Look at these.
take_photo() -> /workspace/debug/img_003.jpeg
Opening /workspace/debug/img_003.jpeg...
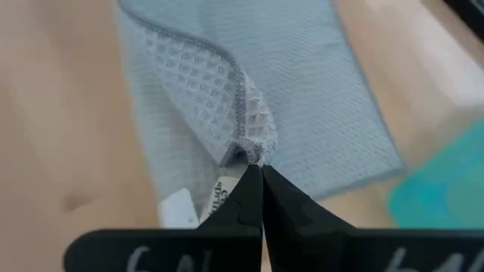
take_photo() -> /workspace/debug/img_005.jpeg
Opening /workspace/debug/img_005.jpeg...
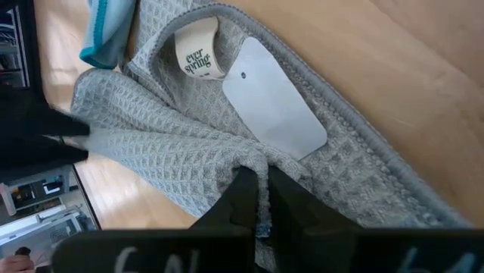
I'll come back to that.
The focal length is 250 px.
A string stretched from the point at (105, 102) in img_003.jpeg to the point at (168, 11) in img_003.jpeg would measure 5 inches.
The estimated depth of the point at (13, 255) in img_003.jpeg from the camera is 7 inches.
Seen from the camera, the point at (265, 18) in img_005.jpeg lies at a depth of 4 inches.
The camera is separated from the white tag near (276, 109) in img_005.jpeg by 4 inches.
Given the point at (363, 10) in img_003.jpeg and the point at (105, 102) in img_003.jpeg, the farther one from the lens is the point at (363, 10) in img_003.jpeg.
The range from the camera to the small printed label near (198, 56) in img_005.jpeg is 5 inches.
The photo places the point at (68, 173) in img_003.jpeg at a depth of 8 inches.
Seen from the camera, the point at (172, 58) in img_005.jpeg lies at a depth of 6 inches.
